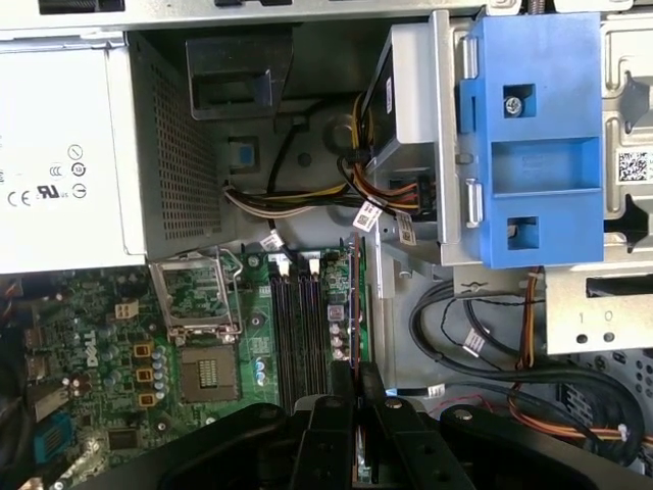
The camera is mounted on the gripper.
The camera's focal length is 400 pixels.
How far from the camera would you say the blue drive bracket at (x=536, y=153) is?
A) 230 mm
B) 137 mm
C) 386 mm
B
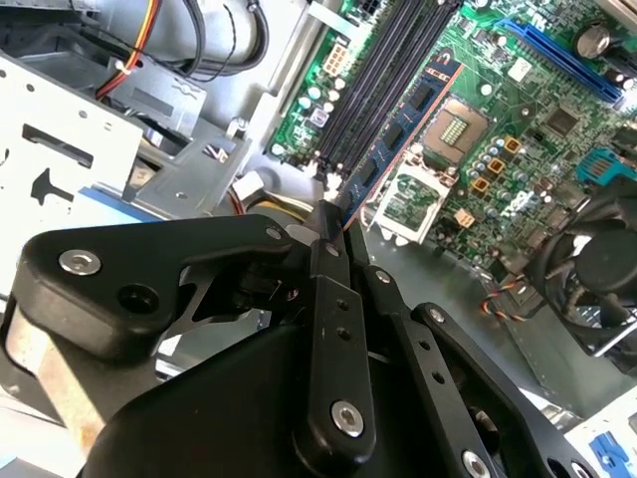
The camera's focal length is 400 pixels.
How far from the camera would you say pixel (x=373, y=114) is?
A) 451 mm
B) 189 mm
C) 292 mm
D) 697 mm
C
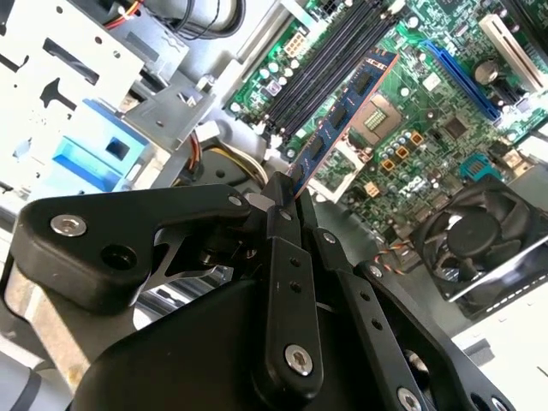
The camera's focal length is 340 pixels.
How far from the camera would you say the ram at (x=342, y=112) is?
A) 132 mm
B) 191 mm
A
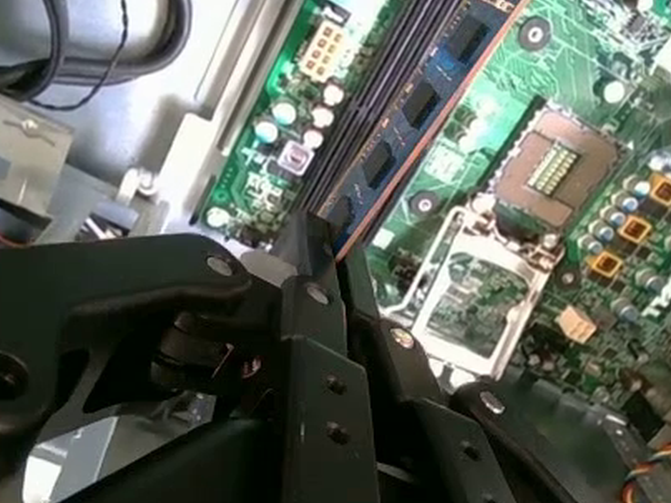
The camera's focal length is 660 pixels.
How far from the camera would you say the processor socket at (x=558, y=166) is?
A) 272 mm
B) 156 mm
A
